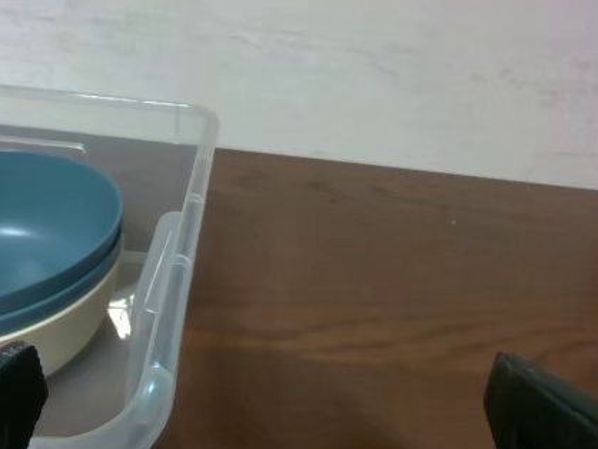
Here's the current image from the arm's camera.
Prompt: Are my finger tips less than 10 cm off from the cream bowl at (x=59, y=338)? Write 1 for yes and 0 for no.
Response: 0

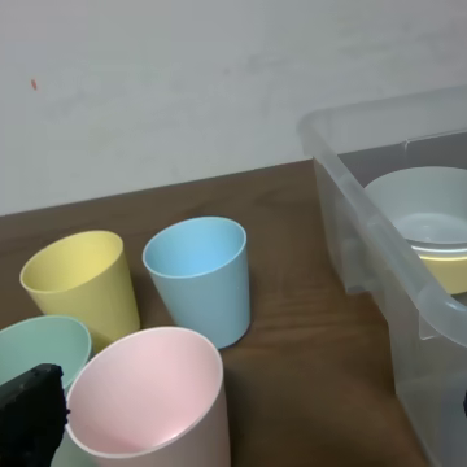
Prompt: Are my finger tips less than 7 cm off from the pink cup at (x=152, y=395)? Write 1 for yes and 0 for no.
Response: 0

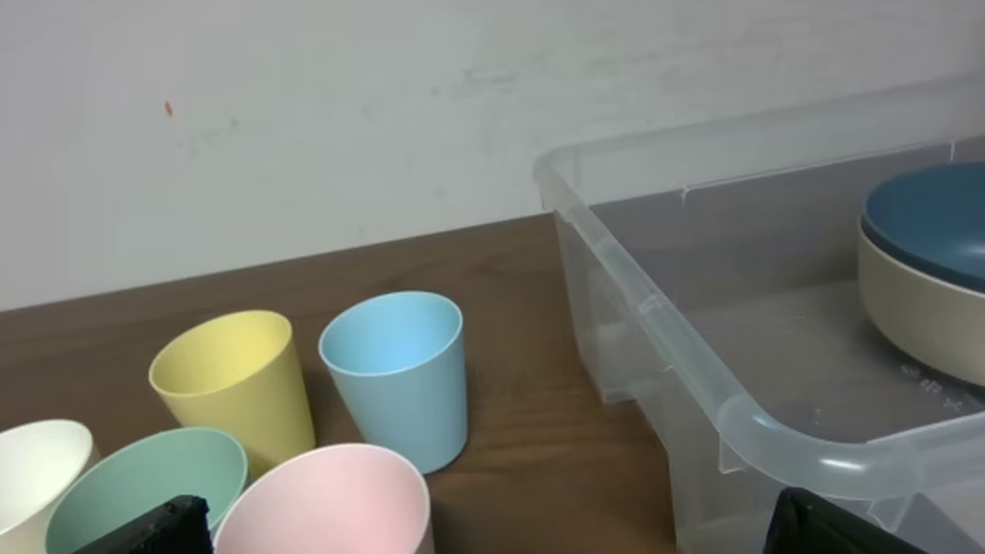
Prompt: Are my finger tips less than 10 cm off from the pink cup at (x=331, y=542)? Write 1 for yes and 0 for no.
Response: 0

